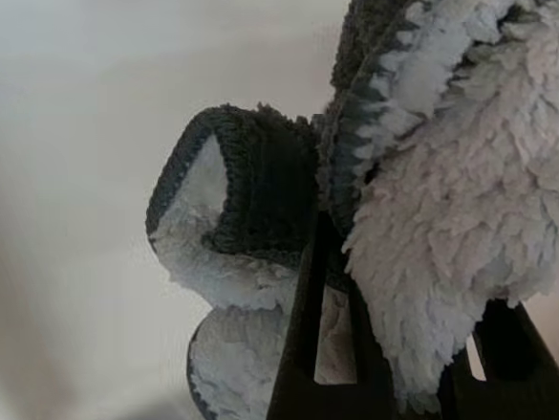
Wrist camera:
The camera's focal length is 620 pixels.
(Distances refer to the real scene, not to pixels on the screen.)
distance between point (81,238) and point (103,166) = 3 cm
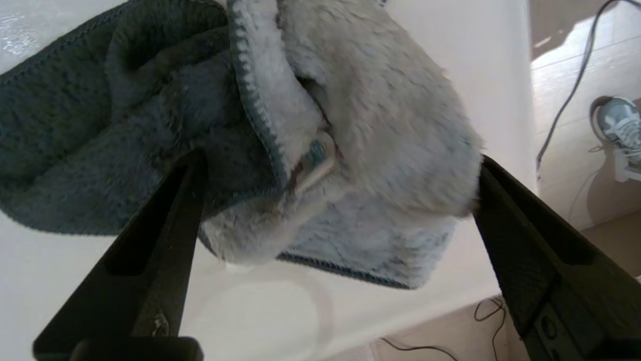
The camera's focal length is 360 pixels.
distance between the towel @ (117,122) and point (0,138) = 5 cm
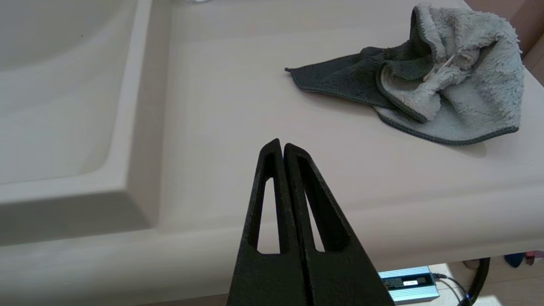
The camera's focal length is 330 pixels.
distance between point (215,230) and the towel @ (422,78) = 23 cm
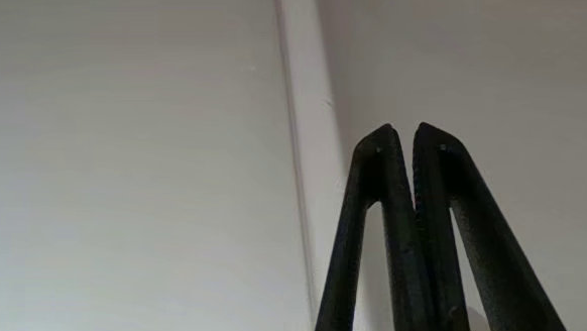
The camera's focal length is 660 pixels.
distance between point (54,13) and the counter @ (54,208) = 15 cm
